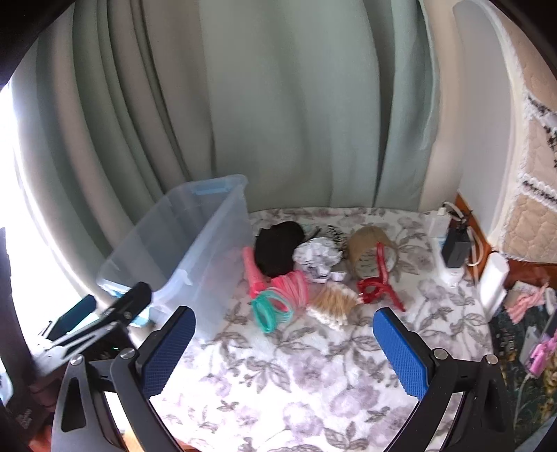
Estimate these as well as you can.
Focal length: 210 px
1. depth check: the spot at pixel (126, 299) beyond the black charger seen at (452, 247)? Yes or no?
No.
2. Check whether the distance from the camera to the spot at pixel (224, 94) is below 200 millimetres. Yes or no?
No.
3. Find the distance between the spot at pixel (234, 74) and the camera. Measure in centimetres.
Roughly 30.1 centimetres.
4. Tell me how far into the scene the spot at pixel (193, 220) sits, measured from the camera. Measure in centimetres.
Roughly 50.9 centimetres.
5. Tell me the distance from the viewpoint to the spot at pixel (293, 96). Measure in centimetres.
Roughly 33.2 centimetres.
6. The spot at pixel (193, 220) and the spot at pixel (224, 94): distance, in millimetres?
Roughly 313 millimetres.
